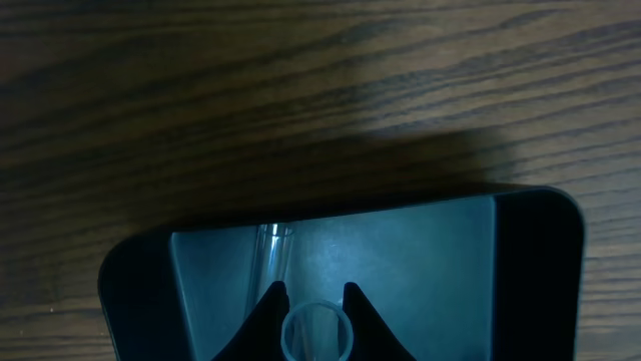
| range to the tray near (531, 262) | 0.15 meters |
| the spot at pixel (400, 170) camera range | 0.16 meters |
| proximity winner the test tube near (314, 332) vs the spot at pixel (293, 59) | The spot at pixel (293, 59) |
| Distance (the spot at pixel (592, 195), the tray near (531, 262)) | 0.06 meters |
